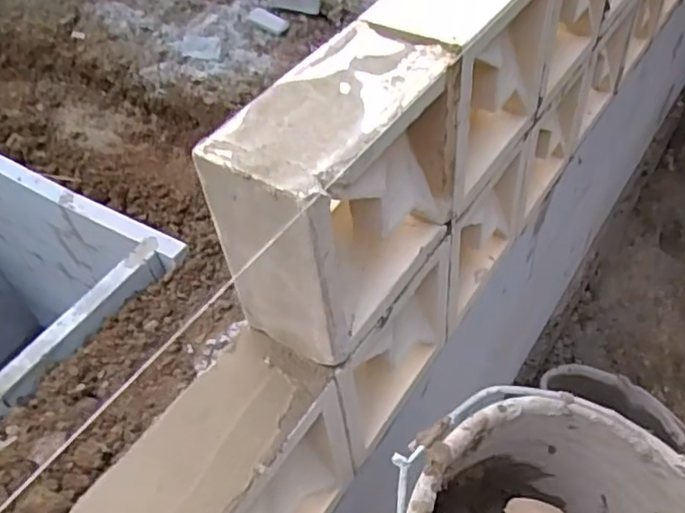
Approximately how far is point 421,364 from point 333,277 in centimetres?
29.6

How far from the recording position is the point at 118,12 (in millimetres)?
2316

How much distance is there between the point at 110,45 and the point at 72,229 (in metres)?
0.67

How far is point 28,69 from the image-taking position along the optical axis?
2314 millimetres

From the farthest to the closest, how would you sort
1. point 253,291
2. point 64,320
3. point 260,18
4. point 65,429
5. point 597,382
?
point 260,18
point 64,320
point 65,429
point 597,382
point 253,291

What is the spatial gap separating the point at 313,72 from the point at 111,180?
1.80 meters

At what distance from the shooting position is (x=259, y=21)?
2214mm

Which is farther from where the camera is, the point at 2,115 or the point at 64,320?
the point at 2,115

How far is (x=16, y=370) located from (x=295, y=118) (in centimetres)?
156.4

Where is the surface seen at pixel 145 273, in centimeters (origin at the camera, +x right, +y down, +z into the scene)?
(-58.8, 5.2, 189.8)

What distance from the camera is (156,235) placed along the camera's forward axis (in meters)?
1.97

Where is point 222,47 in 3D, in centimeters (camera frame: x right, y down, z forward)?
(-41.4, -72.1, 219.0)

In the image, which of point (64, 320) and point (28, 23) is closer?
point (64, 320)

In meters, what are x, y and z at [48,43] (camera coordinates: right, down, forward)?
(-1.072, -0.779, 2.323)

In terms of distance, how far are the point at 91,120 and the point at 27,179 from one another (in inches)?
12.37

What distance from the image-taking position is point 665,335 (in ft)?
5.03

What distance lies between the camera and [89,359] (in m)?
1.73

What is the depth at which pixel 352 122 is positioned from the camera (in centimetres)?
43.1

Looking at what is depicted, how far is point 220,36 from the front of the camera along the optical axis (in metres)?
2.20

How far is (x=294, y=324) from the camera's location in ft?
1.68

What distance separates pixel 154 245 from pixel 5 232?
88.7 centimetres

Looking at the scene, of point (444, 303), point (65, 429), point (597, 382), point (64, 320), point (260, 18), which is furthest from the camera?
point (260, 18)

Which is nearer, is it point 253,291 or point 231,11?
point 253,291
